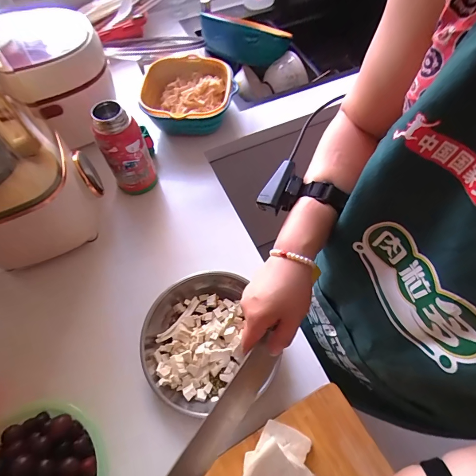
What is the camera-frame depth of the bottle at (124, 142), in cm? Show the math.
Opposite edges: (100, 102), (146, 192)
Physical span across the view ≈ 19.2 cm
Span in pixels = √((146 − 100)² + (192 − 102)²) = 101 px
Focal length ≈ 310 px
Depth = focal length × physical span / span in pixels = 310 × 19.2 / 101 = 58.9 cm
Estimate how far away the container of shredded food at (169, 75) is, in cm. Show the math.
Opposite edges: (140, 90), (237, 90)
Physical span across the view ≈ 23.5 cm
Span in pixels = 237 − 140 = 97 px
Depth = focal length × physical span / span in pixels = 310 × 23.5 / 97 = 75.1 cm
